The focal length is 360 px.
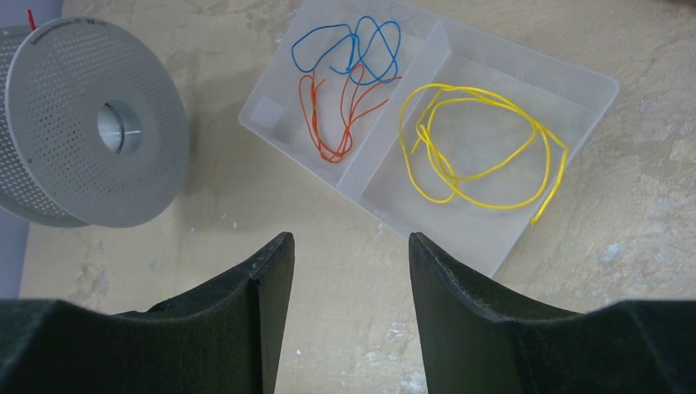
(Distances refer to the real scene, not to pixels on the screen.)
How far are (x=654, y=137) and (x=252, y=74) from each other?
41.6cm

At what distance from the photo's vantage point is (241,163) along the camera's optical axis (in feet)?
1.43

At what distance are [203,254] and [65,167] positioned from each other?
181 mm

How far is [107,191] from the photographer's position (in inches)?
13.23

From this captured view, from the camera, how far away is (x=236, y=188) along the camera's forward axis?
0.43 meters

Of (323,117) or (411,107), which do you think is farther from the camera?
(323,117)

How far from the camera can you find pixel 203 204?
455mm

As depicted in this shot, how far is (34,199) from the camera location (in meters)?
0.31

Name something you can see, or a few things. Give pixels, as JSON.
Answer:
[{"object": "clear tray", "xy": [611, 82]}]

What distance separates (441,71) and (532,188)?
14.1 centimetres

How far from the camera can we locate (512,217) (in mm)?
301

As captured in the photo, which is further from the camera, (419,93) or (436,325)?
(419,93)

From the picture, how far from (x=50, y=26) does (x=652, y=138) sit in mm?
483

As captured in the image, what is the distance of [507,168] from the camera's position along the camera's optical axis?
0.31 meters

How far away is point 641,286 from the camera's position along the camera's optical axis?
259 mm

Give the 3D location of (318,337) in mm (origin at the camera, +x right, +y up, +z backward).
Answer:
(-37, -137, -363)

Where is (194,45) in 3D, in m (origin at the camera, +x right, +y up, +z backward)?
(-0.229, 0.225, -0.504)

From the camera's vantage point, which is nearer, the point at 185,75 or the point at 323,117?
the point at 323,117
